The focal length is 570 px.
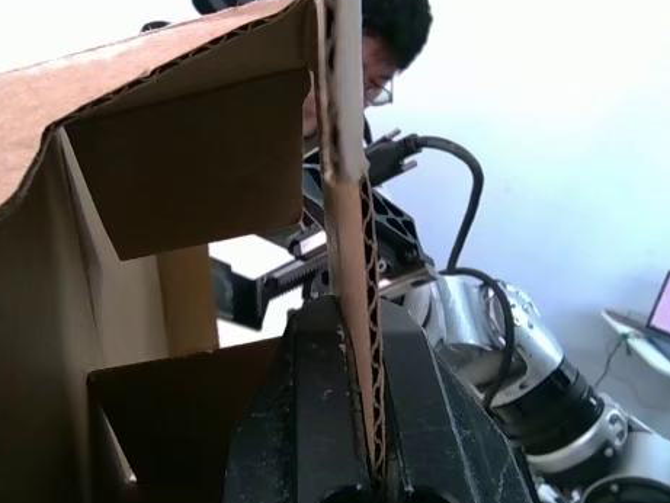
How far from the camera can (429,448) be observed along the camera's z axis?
0.06m

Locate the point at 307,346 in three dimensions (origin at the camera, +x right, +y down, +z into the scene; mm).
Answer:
(-4, 12, 72)

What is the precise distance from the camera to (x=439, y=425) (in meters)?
0.06

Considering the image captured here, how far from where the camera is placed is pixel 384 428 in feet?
0.22

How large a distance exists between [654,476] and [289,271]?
248 millimetres

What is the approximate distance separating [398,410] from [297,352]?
0.01 meters

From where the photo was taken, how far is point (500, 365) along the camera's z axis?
0.34 metres

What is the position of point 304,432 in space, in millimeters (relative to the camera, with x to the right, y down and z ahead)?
(-3, 19, 61)

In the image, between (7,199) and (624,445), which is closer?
(7,199)

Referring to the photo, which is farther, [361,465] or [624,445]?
[624,445]

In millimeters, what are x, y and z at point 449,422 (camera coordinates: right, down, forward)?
(13, 19, 64)

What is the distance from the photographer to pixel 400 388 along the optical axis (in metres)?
0.07

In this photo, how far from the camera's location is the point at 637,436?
1.171 ft

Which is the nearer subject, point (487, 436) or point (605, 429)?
point (487, 436)

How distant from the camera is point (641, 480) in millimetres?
334

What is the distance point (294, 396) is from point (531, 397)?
1.024ft

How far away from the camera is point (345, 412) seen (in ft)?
0.21

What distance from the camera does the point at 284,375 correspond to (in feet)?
0.23

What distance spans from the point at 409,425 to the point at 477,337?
0.947 feet

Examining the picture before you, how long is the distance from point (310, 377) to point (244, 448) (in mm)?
11

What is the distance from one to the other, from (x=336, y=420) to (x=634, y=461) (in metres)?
0.35
